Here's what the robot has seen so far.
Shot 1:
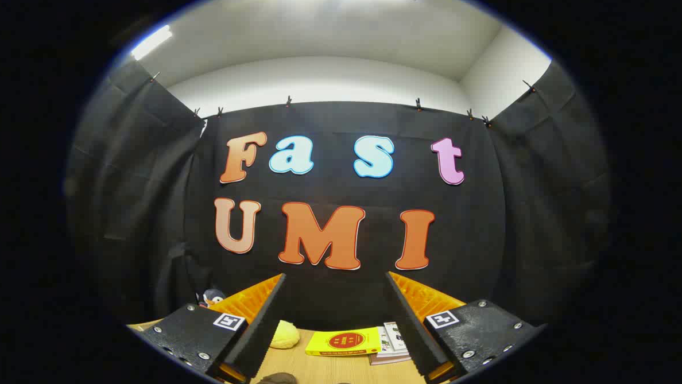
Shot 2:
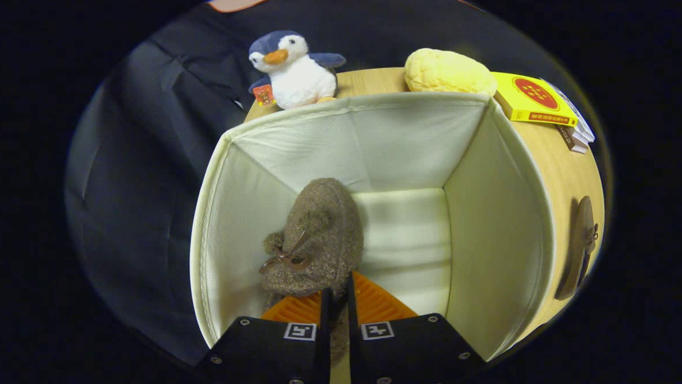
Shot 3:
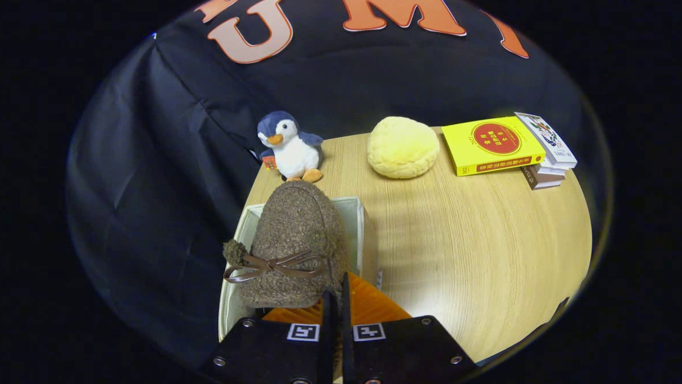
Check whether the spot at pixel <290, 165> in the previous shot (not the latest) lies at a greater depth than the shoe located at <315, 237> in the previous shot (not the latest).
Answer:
yes
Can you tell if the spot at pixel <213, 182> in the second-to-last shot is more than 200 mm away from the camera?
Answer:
no
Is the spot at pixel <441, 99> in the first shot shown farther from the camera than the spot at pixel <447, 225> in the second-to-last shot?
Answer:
yes
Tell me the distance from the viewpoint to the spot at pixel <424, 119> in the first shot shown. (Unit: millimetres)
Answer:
950
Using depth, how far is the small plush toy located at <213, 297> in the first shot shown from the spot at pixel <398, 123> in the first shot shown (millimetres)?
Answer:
1308
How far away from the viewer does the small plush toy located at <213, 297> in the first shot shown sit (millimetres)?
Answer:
504
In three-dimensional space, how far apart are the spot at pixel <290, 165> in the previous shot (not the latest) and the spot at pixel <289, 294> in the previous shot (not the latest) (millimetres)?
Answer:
120
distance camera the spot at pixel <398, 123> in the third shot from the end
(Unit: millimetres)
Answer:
942
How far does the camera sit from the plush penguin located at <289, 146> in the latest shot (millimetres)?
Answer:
445
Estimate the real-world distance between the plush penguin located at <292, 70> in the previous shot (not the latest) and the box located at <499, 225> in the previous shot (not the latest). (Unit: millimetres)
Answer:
361
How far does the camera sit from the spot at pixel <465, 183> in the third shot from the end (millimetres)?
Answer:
819
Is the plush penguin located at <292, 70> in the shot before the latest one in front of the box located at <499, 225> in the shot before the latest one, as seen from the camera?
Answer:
no
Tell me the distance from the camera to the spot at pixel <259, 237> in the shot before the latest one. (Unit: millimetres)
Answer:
142
